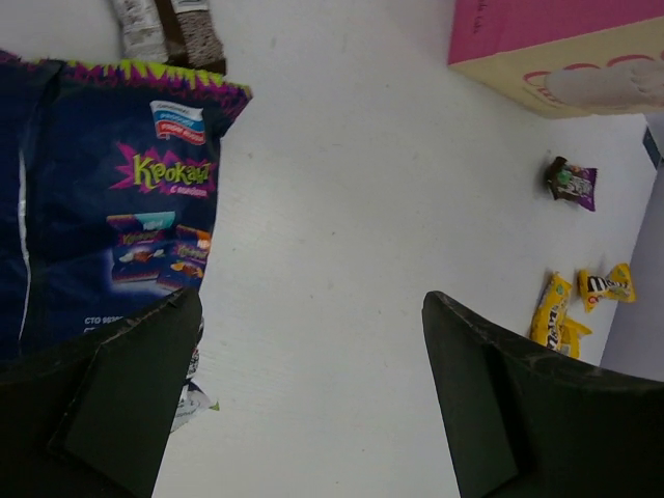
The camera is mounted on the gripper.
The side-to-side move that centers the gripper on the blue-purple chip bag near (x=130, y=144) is 3.4 in left.
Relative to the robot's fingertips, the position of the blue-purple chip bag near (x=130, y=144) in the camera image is higher.
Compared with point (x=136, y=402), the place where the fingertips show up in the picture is higher.
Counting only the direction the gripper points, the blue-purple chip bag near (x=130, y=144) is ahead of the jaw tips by 3.0 in.
